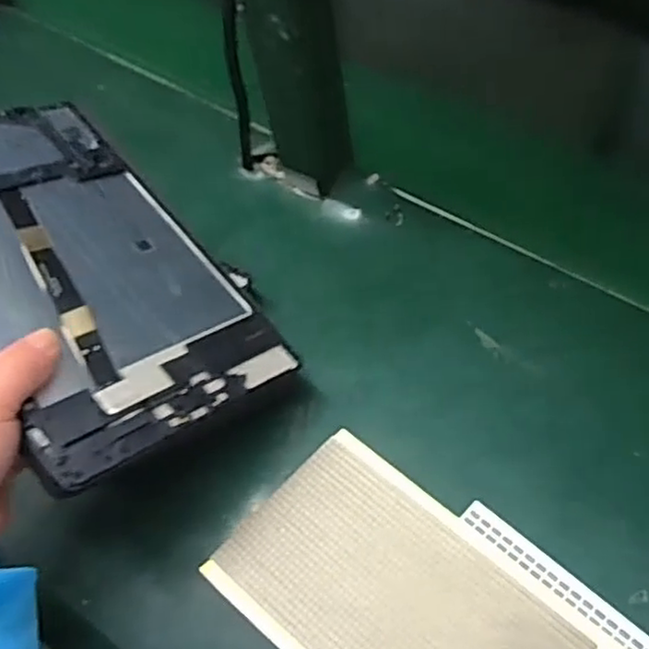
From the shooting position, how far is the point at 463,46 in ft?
2.544

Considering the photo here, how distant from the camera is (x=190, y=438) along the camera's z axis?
1.408ft

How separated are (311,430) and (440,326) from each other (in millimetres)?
117

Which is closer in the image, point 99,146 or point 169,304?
point 169,304

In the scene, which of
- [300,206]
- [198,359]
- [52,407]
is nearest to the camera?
[52,407]

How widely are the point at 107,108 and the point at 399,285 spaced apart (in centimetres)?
30.9

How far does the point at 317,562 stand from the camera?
0.371 meters

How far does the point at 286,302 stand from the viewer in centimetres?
48.8

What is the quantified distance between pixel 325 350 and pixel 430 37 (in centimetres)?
47.5

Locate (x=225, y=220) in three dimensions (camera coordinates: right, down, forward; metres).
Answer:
(-0.070, -0.074, 0.536)

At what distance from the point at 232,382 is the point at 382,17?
21.78 inches

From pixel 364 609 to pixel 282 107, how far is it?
33.8 cm

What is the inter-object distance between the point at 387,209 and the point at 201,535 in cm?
27.6

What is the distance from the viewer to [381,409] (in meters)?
0.430

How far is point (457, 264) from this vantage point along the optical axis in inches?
19.10

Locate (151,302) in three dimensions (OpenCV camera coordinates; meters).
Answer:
(-0.097, -0.009, 0.412)

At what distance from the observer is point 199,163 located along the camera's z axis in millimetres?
581

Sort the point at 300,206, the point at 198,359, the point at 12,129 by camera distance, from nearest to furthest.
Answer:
the point at 198,359
the point at 12,129
the point at 300,206

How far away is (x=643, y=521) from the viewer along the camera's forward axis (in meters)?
0.353

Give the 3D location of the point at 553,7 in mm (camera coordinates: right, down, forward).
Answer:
(239, -320, 712)

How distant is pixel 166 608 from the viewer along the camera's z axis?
1.236ft

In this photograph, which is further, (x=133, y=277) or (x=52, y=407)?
(x=133, y=277)

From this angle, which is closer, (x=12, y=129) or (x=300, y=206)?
(x=12, y=129)
